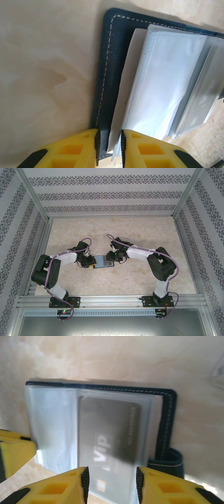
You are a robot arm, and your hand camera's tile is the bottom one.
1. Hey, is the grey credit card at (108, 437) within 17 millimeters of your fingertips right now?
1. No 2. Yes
1
